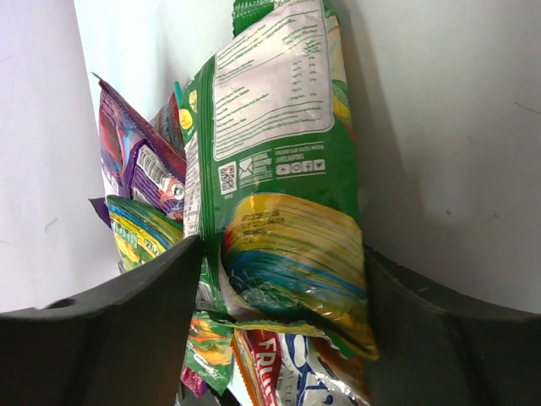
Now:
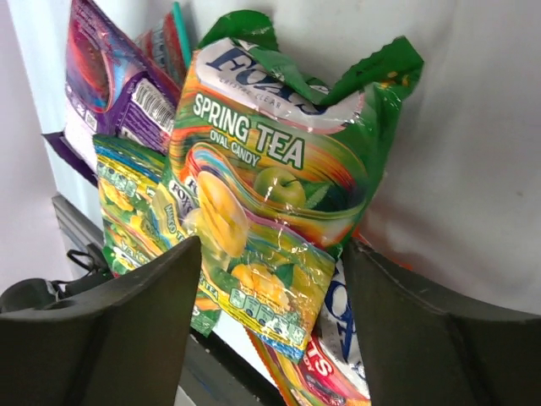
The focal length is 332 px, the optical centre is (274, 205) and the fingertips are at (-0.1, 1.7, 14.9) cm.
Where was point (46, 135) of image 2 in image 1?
[91, 200]
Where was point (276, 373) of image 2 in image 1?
out of view
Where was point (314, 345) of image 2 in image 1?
[272, 398]
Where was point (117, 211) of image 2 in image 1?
[129, 263]
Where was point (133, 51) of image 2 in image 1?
[135, 123]
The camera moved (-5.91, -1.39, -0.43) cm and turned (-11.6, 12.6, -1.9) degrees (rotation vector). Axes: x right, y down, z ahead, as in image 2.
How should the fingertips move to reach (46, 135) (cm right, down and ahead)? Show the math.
In image 1: (91, 200)
Lens distortion: small
Corrected for the turn = (91, 200) rotated by (11.6, -12.6, 1.9) degrees = (-26, 116)
Disparity in x = -26 - 46 = -72 px
Pixels from centre = -26 - 274 = -300 px
Depth = (focal length · move right - pixels from centre · move ahead) / disparity = (332 · (-5.91) - (-300) · (-0.43)) / (-72) = (-1962.12 - 129) / (-72) = -2091.12 / (-72) = 29.0 cm
Right of the camera ≈ -20.3 cm
Down from the camera ≈ -6.2 cm
Offset = (right, down, depth) - fingertips = (-20.3, -6.2, 29.0) - (-0.1, 1.7, 14.9) = (-20.2, -7.9, 14.1) cm
Between the fingers? no
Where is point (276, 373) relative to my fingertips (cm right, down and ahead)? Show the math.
In image 1: out of view, so can't triangulate
Depth ≈ 22.8 cm
Right of the camera ≈ 0.2 cm
Down from the camera ≈ 11.7 cm
Offset = (right, down, depth) - fingertips = (0.2, 11.7, 22.8) - (-0.1, 1.7, 14.9) = (0.3, 10.0, 7.9) cm
Between the fingers? no
